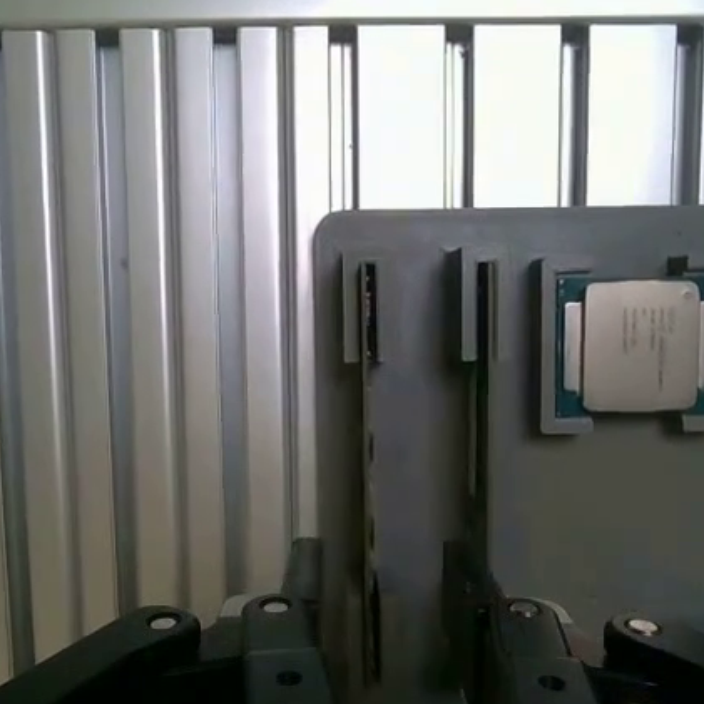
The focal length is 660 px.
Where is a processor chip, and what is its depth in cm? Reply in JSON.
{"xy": [642, 360], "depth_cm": 21.1}
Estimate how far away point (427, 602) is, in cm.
23.1
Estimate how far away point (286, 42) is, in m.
0.225
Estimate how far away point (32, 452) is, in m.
0.234
